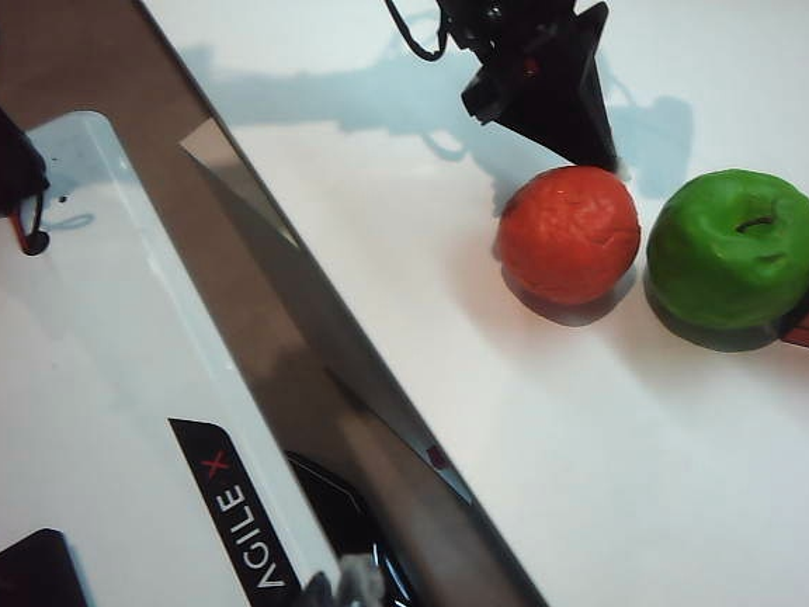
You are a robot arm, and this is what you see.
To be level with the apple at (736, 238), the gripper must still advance 22 cm.
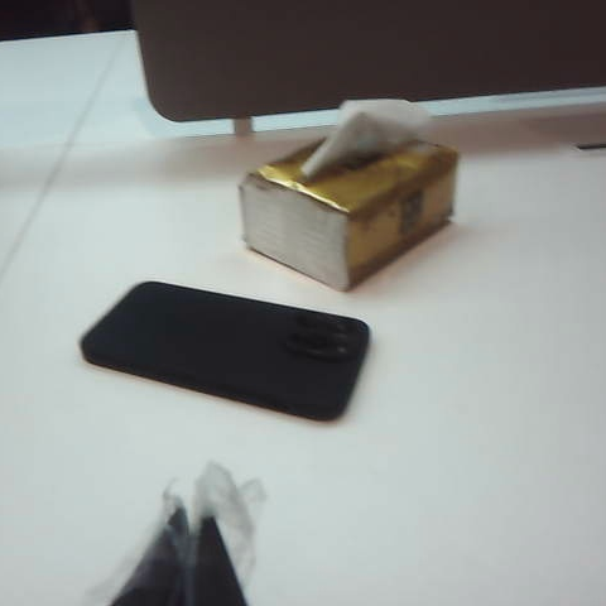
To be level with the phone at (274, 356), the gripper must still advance 20 cm.
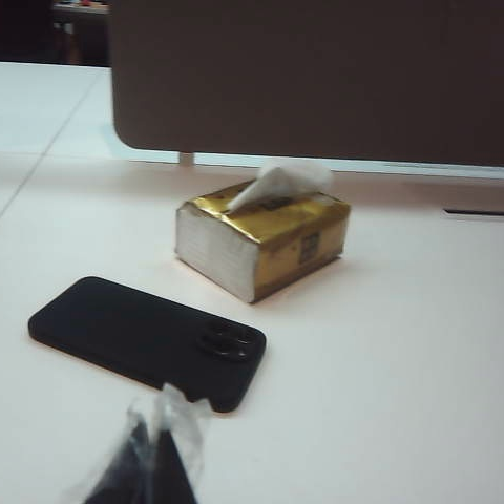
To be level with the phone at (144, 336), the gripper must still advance 20 cm.
